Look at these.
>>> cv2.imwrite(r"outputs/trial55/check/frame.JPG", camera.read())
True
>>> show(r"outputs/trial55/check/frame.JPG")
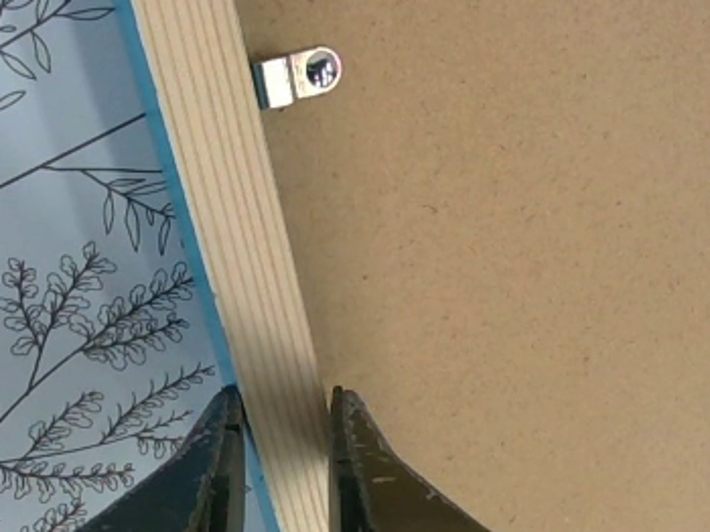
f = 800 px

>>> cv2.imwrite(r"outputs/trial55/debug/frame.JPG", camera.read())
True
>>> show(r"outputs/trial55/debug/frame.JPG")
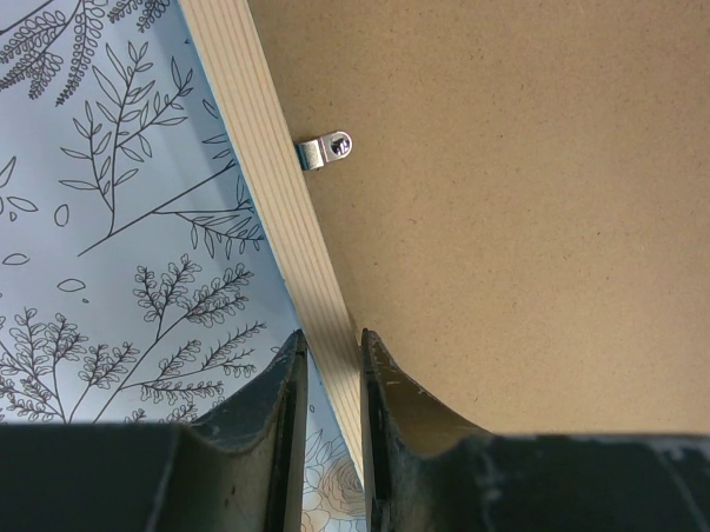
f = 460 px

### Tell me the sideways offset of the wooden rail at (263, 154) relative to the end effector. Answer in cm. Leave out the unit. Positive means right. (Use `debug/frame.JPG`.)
-1.7

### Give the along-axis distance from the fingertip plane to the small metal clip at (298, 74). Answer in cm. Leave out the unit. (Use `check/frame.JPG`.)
3.3

